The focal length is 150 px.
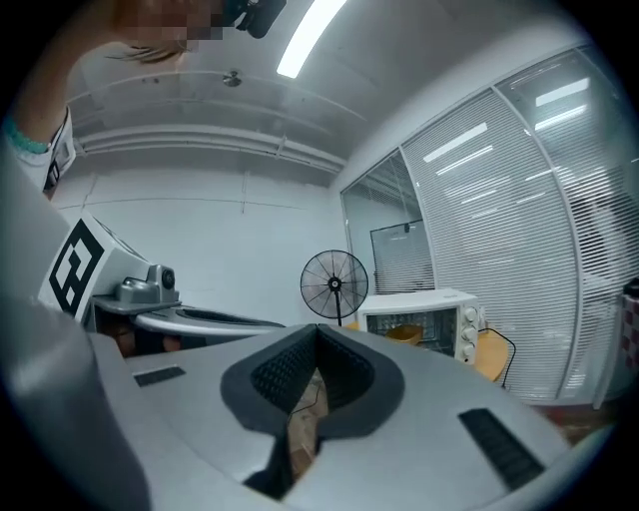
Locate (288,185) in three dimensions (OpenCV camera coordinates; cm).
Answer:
(-47.8, -97.7, 209.4)

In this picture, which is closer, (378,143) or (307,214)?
(378,143)

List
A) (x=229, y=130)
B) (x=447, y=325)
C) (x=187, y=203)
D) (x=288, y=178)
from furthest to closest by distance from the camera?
(x=288, y=178) > (x=187, y=203) > (x=229, y=130) > (x=447, y=325)

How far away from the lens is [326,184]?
2432 millimetres

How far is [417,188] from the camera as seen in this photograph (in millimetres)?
1162

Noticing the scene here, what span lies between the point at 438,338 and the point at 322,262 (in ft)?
4.63

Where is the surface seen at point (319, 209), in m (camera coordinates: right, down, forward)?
(-0.008, -0.650, 2.267)

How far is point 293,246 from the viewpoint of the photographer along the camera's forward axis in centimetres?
196.2

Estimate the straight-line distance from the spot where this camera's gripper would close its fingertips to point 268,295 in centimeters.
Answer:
177.6

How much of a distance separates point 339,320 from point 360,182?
1737 millimetres

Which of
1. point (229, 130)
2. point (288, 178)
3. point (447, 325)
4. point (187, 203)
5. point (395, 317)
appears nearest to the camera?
point (447, 325)

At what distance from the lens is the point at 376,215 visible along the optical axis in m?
1.64

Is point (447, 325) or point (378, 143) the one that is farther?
point (378, 143)

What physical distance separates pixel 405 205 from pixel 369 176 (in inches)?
25.24

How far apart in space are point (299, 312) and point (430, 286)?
4.898ft

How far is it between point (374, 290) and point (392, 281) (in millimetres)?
277

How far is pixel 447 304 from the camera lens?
38.3 cm

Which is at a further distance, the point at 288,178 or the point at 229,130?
the point at 288,178

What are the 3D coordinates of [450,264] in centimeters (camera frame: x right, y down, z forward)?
(99.9, 10.5, 94.5)

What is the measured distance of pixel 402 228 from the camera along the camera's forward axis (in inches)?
53.66

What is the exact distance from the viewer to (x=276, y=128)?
186.8cm

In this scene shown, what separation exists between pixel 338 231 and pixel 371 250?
2.116ft

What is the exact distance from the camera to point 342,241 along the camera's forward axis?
2.13m

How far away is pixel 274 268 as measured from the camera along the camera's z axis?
1797 millimetres

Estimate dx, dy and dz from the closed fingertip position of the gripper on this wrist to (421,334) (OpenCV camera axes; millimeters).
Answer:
(421, 289, 397)

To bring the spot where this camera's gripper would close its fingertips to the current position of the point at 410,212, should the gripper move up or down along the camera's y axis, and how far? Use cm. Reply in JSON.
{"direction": "up", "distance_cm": 42.3}

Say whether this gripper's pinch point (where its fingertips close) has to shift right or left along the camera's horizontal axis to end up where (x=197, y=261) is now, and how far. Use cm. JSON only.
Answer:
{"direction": "left", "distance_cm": 136.1}
